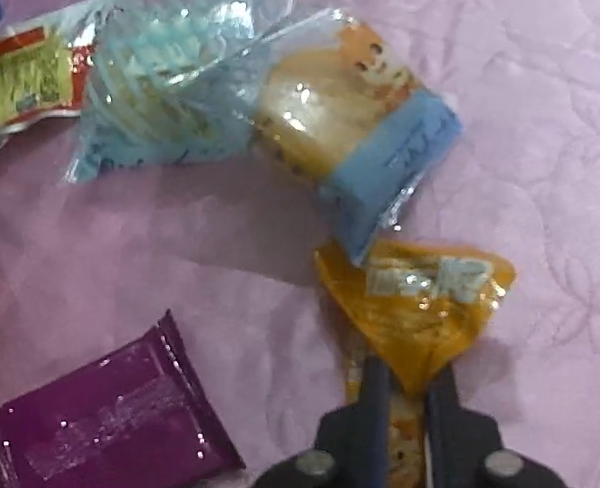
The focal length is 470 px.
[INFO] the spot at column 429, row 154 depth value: 12.8 cm
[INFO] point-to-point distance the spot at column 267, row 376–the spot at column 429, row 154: 7.7 cm
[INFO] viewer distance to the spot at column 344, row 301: 12.0 cm
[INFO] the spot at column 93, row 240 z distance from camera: 14.9 cm
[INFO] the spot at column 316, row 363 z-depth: 12.3 cm
